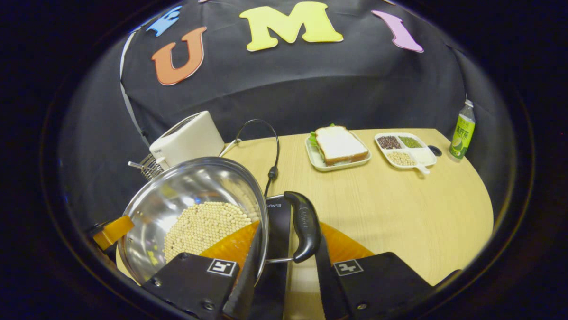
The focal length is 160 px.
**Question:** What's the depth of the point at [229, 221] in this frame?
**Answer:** About 201 mm from the camera.

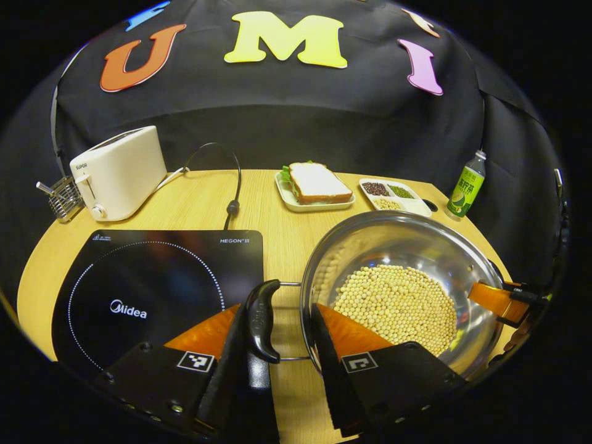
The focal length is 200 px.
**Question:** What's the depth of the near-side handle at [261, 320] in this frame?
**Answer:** About 116 mm from the camera.

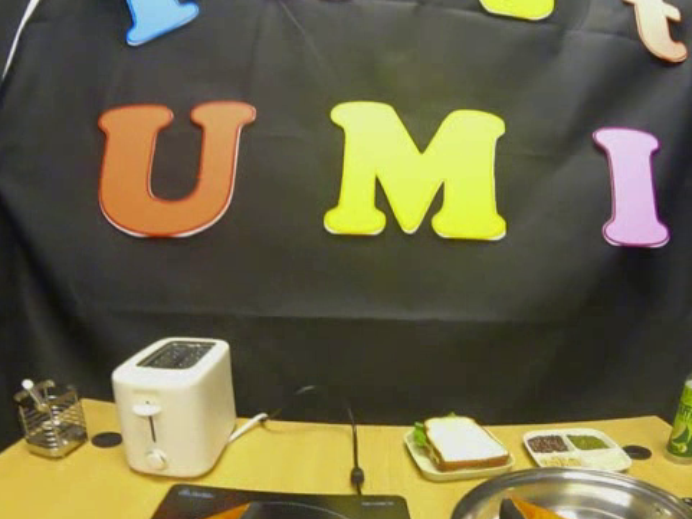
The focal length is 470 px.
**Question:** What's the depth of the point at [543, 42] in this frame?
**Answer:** About 886 mm from the camera.

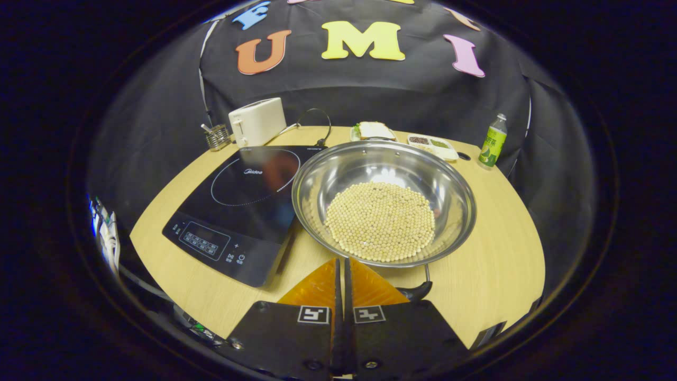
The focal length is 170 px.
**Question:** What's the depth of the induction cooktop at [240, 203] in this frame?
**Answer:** About 251 mm from the camera.

